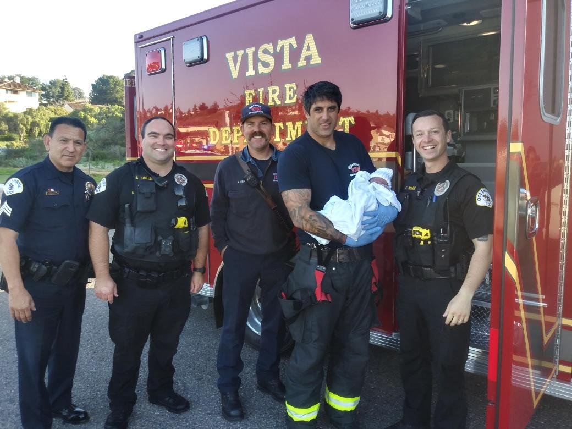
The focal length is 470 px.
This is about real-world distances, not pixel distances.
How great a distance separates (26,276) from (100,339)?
1794 mm

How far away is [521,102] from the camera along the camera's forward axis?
1708 millimetres

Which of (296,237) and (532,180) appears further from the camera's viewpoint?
(296,237)

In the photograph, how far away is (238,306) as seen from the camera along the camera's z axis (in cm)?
293

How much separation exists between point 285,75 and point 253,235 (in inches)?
41.7

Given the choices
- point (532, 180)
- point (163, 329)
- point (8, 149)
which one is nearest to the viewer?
point (532, 180)

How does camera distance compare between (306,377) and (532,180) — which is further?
(306,377)

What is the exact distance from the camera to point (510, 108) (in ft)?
5.65

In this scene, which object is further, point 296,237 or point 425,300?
point 296,237

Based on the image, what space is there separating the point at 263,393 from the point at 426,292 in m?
1.45

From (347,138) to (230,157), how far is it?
0.80 meters

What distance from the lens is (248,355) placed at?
3.75 m

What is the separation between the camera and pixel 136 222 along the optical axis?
8.08ft

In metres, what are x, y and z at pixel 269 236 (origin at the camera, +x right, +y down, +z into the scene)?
(-0.10, 0.14, 2.86)

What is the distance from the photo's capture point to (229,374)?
9.50 feet

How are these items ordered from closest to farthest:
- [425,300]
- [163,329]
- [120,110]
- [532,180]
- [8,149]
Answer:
[532,180], [425,300], [163,329], [8,149], [120,110]

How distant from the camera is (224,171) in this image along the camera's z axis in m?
2.93

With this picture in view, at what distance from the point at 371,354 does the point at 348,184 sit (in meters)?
1.83

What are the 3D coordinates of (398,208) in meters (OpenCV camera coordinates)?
(0.54, -0.03, 2.25)

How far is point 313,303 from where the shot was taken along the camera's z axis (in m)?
2.36

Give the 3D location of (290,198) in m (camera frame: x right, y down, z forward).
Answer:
(0.02, -0.08, 2.28)

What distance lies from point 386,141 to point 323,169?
1.61ft

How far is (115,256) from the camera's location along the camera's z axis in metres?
2.62
